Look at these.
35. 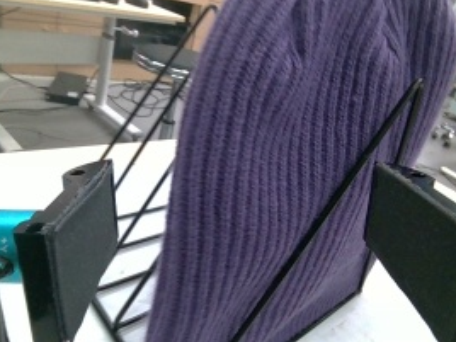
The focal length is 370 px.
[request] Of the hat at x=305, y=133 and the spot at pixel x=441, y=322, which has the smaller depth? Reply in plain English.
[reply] The spot at pixel x=441, y=322, by the look of it.
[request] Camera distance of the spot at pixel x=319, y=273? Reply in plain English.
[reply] Approximately 7.7in.
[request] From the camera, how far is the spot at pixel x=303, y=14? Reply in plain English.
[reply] That's 5.3in.
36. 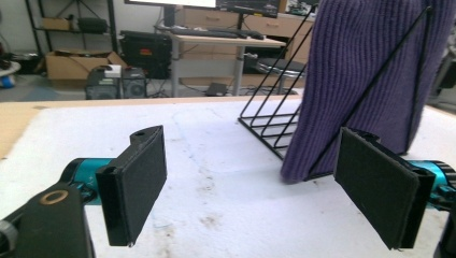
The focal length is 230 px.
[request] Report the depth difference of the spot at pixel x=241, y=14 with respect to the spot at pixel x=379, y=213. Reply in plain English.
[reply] It's 73.1in deeper.
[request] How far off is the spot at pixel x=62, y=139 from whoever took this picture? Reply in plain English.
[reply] Maybe 11.1in.
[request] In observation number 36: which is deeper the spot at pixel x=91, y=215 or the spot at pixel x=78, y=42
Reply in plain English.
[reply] That would be the spot at pixel x=78, y=42.
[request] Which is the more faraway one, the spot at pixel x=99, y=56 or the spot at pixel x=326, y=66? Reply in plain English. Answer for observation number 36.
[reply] The spot at pixel x=99, y=56 is deeper.
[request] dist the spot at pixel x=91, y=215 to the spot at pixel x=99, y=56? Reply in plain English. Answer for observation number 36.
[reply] Just about 98.7in.
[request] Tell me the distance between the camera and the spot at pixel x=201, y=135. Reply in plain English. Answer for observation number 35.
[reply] The depth is 5.0in.
